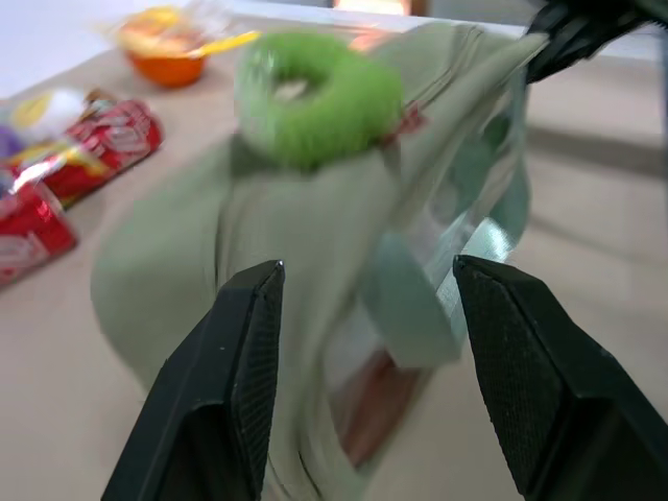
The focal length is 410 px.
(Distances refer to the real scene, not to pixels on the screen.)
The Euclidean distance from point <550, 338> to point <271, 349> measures five centimetres.
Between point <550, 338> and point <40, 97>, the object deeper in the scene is point <40, 97>.
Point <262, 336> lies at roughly eight centimetres from the camera.
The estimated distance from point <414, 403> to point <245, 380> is seventeen centimetres.
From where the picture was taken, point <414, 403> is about twenty-two centimetres away.
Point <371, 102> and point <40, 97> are thirty-eight centimetres apart.
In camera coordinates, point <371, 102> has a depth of thirteen centimetres.
